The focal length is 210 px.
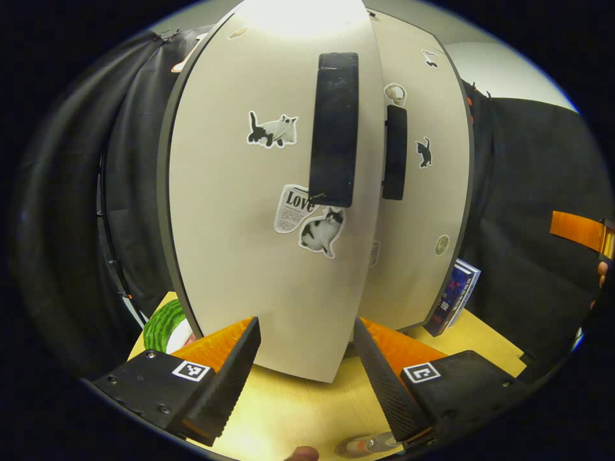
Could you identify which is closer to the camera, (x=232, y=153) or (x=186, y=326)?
(x=232, y=153)

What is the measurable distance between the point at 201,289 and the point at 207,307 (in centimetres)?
3.8

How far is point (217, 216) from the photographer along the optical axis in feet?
0.696

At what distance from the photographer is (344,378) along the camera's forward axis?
14.05 inches

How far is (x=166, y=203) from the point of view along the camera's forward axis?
0.736 ft

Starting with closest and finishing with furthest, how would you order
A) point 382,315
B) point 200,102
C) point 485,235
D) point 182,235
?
1. point 200,102
2. point 182,235
3. point 382,315
4. point 485,235

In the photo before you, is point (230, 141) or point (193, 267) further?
point (193, 267)

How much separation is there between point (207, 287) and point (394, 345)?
0.798 ft

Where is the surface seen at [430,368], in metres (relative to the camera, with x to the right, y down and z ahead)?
(0.054, 0.069, 0.057)

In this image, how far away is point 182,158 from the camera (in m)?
0.201

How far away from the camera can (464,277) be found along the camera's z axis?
373mm

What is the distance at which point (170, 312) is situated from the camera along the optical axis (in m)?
0.378

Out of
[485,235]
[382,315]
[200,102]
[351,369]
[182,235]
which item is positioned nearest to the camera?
[200,102]

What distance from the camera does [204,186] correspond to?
20.6 cm

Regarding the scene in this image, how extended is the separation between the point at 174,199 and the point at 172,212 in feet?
0.065

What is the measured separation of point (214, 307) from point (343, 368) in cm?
36.6

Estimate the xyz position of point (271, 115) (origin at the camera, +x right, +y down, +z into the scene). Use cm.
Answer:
(-3.6, -12.8, 17.0)

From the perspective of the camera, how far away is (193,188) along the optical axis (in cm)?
20.9

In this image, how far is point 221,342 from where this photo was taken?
98mm

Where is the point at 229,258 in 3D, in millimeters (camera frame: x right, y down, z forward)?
(-91, 37, 224)

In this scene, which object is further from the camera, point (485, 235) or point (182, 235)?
point (485, 235)

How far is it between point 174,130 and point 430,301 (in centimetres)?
56.0

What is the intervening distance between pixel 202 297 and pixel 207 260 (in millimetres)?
78
